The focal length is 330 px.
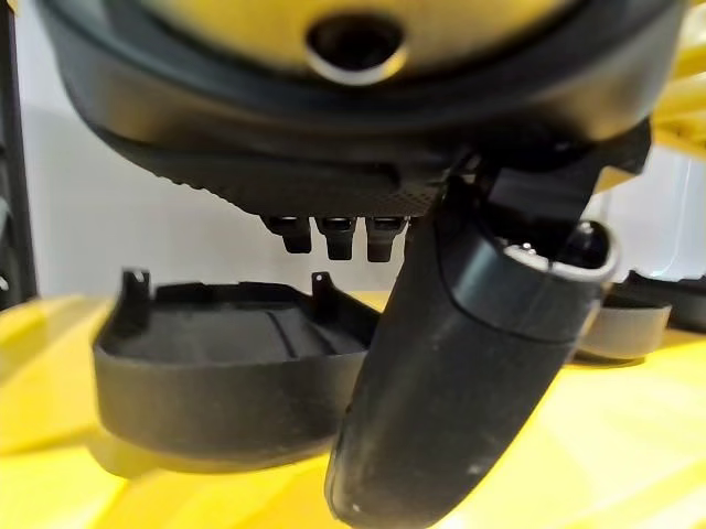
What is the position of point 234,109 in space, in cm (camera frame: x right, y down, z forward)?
(-1.9, -2.4, 4.7)

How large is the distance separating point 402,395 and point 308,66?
0.191 feet

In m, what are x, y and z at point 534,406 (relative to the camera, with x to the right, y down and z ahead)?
(0.031, 0.024, 0.063)

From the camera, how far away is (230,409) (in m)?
0.121

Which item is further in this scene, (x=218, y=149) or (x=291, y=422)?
(x=291, y=422)

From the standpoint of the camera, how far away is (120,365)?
0.119m

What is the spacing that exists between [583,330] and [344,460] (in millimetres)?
62

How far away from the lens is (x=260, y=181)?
0.067m

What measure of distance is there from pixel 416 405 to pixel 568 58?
0.060 m

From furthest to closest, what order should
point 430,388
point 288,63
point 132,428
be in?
point 132,428 > point 430,388 > point 288,63

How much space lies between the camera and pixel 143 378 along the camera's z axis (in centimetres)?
11.6

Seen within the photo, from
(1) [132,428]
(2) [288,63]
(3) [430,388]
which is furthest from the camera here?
(1) [132,428]

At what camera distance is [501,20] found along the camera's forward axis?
4.1cm

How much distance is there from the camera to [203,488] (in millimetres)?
142

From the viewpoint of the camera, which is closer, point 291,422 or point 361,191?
point 361,191

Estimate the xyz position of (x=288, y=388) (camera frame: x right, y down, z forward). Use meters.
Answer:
(-0.031, 0.042, 0.125)

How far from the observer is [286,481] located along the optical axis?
0.500ft

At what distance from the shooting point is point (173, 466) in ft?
0.491

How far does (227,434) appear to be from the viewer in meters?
0.124

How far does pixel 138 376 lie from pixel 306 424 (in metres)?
0.063

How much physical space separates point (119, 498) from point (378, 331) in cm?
14.6

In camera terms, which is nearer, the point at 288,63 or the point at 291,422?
the point at 288,63

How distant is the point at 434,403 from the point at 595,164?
0.165ft
